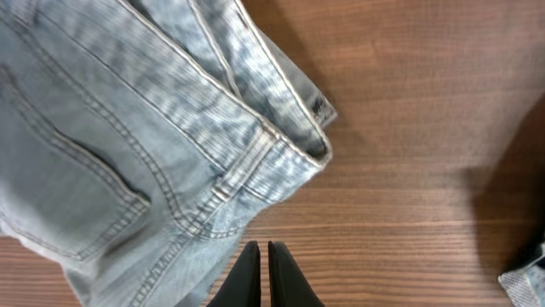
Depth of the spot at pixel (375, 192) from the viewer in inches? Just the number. 8.1
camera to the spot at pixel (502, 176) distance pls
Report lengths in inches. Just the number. 7.4
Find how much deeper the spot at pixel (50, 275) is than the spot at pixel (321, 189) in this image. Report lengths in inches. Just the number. 3.1
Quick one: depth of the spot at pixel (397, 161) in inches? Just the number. 7.7
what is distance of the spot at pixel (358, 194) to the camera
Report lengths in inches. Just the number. 8.2
